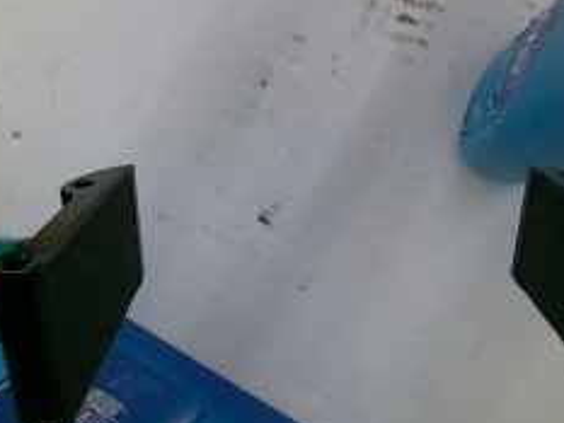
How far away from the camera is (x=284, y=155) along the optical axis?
0.952 feet

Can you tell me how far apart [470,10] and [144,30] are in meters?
0.185

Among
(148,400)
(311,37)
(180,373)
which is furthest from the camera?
(311,37)

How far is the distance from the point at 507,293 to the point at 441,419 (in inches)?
2.91

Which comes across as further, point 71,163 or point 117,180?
point 71,163

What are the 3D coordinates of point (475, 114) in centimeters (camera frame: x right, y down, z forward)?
(9.5, -4.7, 25.4)

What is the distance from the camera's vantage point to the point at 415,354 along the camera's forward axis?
280 millimetres

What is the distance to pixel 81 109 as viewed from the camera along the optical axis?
30.3cm

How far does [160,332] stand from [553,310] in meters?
0.233

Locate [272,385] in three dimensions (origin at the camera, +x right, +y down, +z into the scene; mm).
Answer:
(-5, 93, 286)

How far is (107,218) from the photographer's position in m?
0.093

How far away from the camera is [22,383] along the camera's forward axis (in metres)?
0.075

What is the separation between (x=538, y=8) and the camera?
0.279m

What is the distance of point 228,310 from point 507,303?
148 mm

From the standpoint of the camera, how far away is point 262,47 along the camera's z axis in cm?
29.4

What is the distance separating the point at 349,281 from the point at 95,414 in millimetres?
142

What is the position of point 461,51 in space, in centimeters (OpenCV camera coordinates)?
(9.8, -8.8, 28.3)

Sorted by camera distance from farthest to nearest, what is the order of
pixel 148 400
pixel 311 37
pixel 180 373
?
pixel 311 37 → pixel 180 373 → pixel 148 400

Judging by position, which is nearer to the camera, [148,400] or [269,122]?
[148,400]

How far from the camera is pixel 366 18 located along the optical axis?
289mm

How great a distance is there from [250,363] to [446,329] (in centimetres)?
10.6

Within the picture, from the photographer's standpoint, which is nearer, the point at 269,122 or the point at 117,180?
the point at 117,180

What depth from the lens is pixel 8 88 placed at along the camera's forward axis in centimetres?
30.8
